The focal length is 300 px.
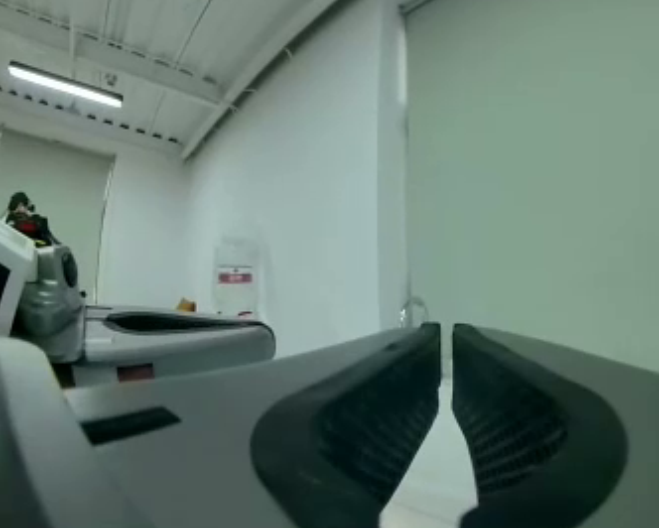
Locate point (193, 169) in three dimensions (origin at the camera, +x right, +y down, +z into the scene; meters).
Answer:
(-1.906, -1.169, 4.109)

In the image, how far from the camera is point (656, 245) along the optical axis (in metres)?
0.487

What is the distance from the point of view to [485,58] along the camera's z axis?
2.864ft

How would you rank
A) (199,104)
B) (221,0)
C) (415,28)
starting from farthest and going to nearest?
(199,104)
(221,0)
(415,28)

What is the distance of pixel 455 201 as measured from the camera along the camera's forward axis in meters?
1.008

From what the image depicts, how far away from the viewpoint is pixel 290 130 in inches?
70.07

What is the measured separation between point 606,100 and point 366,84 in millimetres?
1025

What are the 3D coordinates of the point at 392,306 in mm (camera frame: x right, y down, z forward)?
(227, 165, 1150)

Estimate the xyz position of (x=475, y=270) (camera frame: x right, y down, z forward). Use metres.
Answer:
(0.482, 0.042, 0.951)

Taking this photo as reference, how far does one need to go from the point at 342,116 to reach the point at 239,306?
1199 millimetres

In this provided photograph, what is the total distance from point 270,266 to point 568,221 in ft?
5.125

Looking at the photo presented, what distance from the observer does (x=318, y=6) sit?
4.749ft

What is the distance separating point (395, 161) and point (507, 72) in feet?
1.929

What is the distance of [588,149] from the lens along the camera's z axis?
1.997ft

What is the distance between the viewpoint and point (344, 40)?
1.408 meters

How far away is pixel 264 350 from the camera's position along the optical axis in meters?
0.203

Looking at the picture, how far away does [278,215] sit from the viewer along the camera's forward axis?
180.7 centimetres

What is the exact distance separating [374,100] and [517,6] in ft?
2.456

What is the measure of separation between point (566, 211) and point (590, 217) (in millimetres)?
75

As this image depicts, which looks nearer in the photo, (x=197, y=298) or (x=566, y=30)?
(x=566, y=30)

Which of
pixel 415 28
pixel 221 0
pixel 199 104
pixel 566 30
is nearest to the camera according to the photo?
pixel 566 30

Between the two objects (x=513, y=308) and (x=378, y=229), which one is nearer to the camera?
(x=513, y=308)
